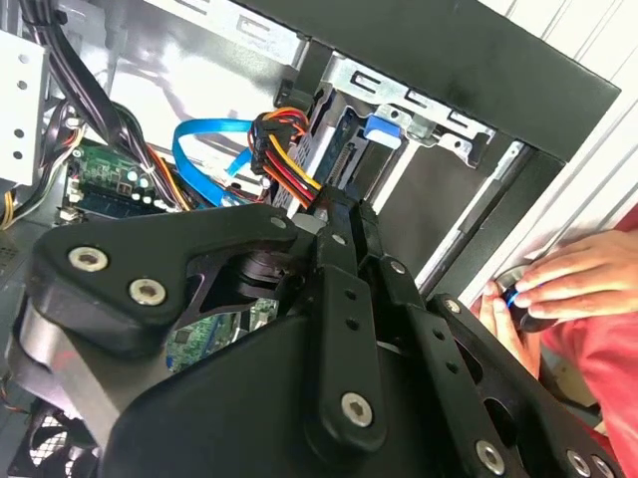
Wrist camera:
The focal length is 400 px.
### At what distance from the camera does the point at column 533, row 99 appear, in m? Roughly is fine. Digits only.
0.17

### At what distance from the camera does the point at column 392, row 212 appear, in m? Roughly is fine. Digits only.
0.32

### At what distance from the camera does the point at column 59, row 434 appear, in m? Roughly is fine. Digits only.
0.35

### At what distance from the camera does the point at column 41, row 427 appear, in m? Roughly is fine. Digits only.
0.35

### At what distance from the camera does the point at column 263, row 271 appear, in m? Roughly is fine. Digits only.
0.12

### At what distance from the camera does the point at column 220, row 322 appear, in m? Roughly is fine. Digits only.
0.40

